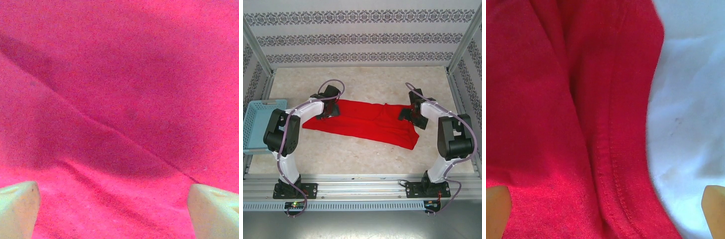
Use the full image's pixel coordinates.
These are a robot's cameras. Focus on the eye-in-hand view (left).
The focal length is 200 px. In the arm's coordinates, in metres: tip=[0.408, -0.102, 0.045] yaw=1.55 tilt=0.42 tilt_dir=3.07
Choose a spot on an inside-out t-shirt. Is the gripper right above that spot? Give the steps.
Inside-out t-shirt: at (115, 99)
Spot straight below the gripper: (112, 174)
Error right in the picture ≈ 0.001 m
Error up in the picture ≈ 0.047 m
Picture right, in the arm's axes = (cos(yaw), sin(yaw)) = (cos(1.55), sin(1.55)) = (0.021, 1.000)
Picture up, in the arm's axes = (-sin(yaw), cos(yaw)) = (-1.000, 0.021)
Move = error right × picture right + error up × picture up = 0.001 × (0.021, 1.000) + 0.047 × (-1.000, 0.021) = (-0.047, 0.002) m
Goal = tip + move = (0.408, -0.102) + (-0.047, 0.002) = (0.361, -0.100) m
Distance to move = √((-0.047)² + 0.002²) = 0.047 m
Lined up (within 0.02 m)? 0.047 ≥ 0.02, so no
